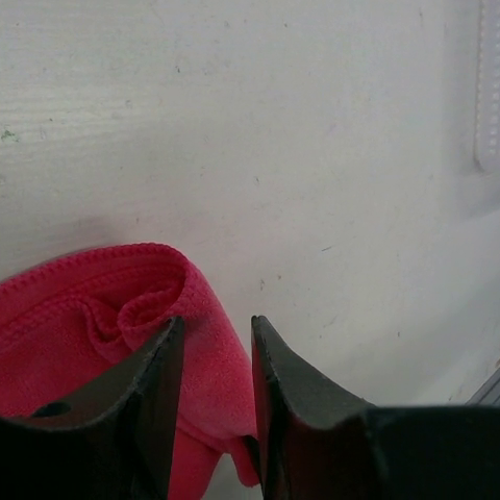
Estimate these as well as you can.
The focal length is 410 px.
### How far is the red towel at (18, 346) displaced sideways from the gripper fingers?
Left 3.3 inches.

